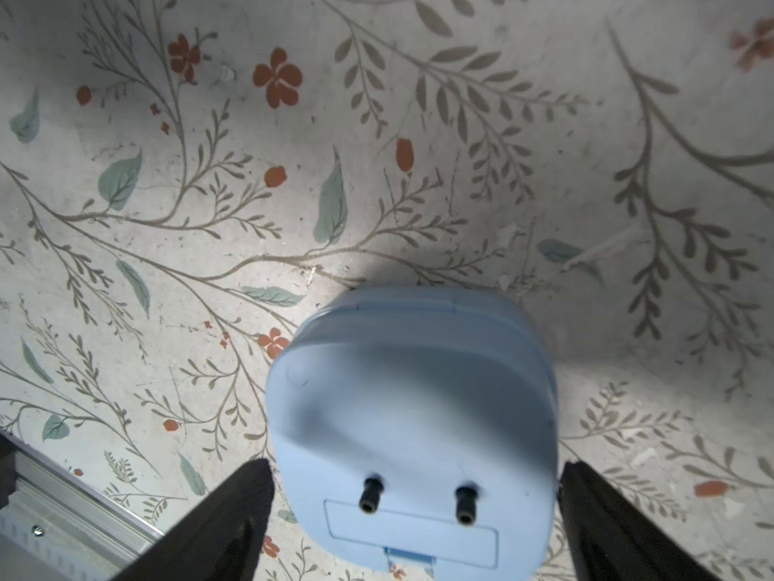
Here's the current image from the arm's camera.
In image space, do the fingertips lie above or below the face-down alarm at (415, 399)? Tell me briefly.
The fingertips appear below the face-down alarm at (415, 399) in the photo.
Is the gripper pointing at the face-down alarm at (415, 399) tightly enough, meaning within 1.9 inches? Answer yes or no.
yes
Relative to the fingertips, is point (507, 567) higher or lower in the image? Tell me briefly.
In the image, point (507, 567) appears lower than the fingertips.
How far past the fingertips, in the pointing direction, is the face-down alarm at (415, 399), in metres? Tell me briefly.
The approach depth from the fingertips to the face-down alarm at (415, 399) is about 0.007 metres.
